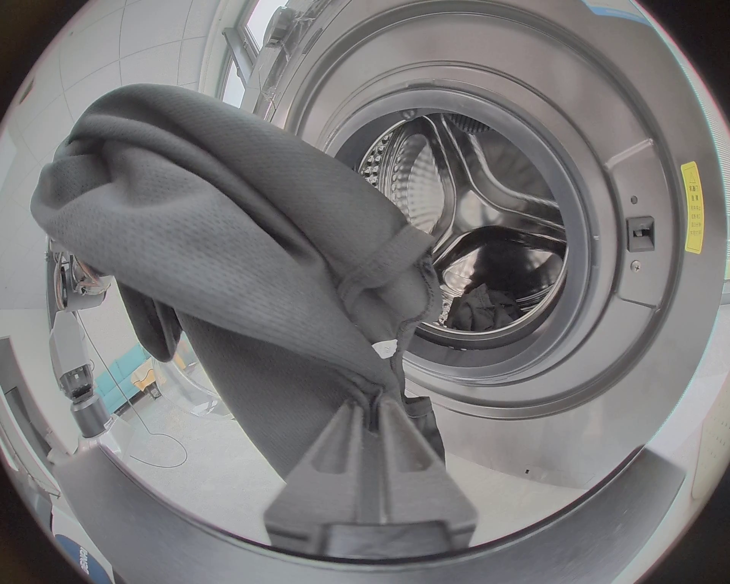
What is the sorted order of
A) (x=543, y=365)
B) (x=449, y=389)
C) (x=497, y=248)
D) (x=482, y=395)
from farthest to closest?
(x=497, y=248) > (x=449, y=389) > (x=482, y=395) > (x=543, y=365)

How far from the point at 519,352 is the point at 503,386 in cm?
6.5

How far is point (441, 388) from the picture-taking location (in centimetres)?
27.6

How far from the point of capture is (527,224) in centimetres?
30.5

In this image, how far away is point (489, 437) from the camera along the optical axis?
0.24 m

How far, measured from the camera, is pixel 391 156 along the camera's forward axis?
429 mm

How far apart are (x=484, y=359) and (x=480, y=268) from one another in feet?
0.97

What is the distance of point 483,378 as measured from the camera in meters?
0.20

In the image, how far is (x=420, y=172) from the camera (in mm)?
408

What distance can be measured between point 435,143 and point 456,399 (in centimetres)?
48.6

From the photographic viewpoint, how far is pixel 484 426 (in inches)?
9.26

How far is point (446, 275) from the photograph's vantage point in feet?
1.71

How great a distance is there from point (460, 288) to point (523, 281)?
0.17 metres

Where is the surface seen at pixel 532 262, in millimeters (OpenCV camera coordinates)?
(354, -64, 342)

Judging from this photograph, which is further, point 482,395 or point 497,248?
point 497,248

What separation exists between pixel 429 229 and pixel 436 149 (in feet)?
0.62

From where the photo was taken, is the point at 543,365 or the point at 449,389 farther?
the point at 449,389

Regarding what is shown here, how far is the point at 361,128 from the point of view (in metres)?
0.15

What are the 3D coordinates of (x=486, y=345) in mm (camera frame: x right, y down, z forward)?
(165, 73, 241)

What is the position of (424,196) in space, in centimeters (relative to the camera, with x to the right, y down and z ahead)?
(13.7, -22.7, 43.0)

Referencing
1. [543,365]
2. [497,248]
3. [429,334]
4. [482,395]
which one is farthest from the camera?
[497,248]

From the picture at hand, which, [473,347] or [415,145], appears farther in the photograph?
[415,145]

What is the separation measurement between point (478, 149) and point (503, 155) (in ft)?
0.17
